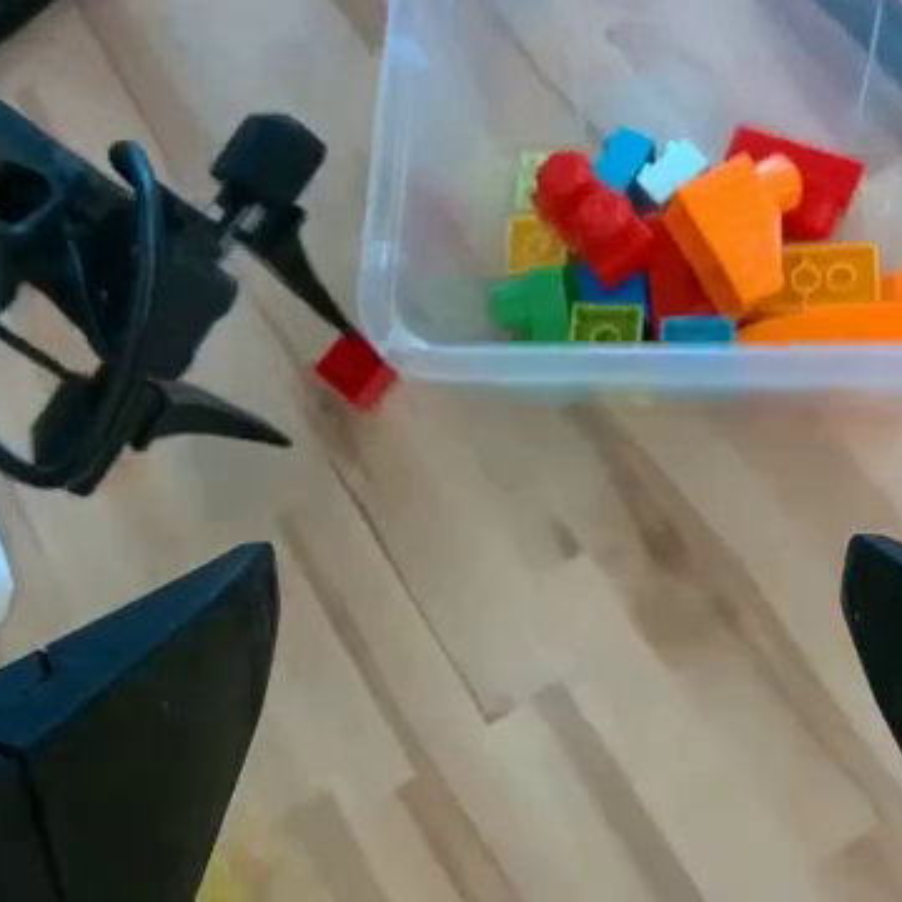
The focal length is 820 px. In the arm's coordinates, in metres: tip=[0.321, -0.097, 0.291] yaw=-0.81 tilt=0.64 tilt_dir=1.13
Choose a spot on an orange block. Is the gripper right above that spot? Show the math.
Orange block: at (722, 216)
Going straight down, the gripper lands at: (689, 628)
Gap right in the picture: about 0.027 m
Gap up in the picture: about 0.179 m
Picture right, in the arm's axes = (cos(yaw), sin(yaw)) = (cos(-0.81), sin(-0.81)) = (0.689, -0.724)
Picture up, in the arm's axes = (-sin(yaw), cos(yaw)) = (0.724, 0.689)
Move = gap right * picture right + gap up * picture up = 0.027 * (0.689, -0.724) + 0.179 * (0.724, 0.689) = (0.148, 0.104) m
New position = tip + move = (0.321, -0.097) + (0.148, 0.104) = (0.469, 0.007) m
Length of the move = sqrt(0.148^2 + 0.104^2) = 0.181 m
Lined up (within 0.02 m)? 0.181 >= 0.02, so no
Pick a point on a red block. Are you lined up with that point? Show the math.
Red block: at (354, 372)
Going straight down, the gripper lands at: (689, 628)
Gap right in the picture: about -0.164 m
Gap up in the picture: about 0.130 m
Picture right, in the arm's axes = (cos(yaw), sin(yaw)) = (cos(-0.81), sin(-0.81)) = (0.689, -0.724)
Picture up, in the arm's axes = (-sin(yaw), cos(yaw)) = (0.724, 0.689)
Move = gap right * picture right + gap up * picture up = -0.164 * (0.689, -0.724) + 0.130 * (0.724, 0.689) = (-0.019, 0.208) m
New position = tip + move = (0.321, -0.097) + (-0.019, 0.208) = (0.302, 0.111) m
Length of the move = sqrt((-0.019)^2 + 0.208^2) = 0.209 m
Lined up (within 0.02 m)? 0.209 >= 0.02, so no
